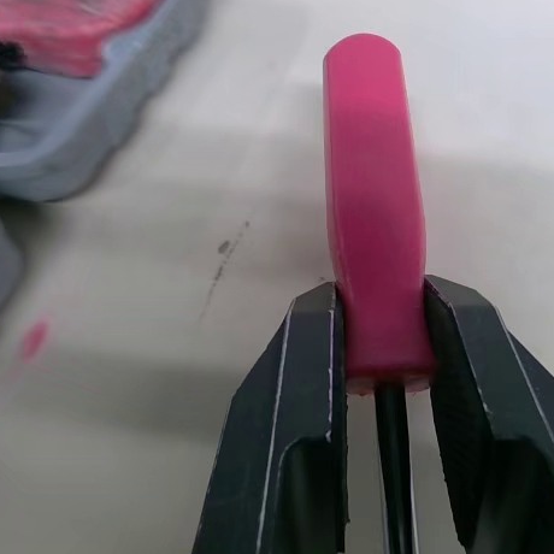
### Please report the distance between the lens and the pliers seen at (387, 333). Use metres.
0.082 m.

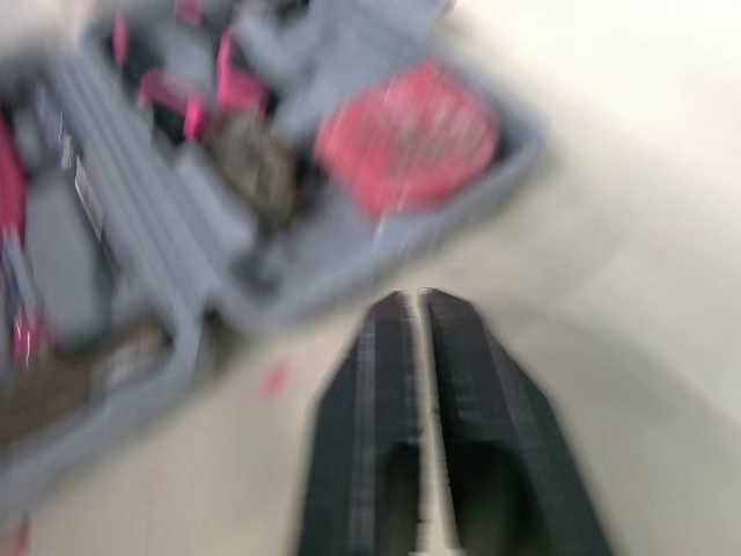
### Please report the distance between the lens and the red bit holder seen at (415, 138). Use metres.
0.151 m.

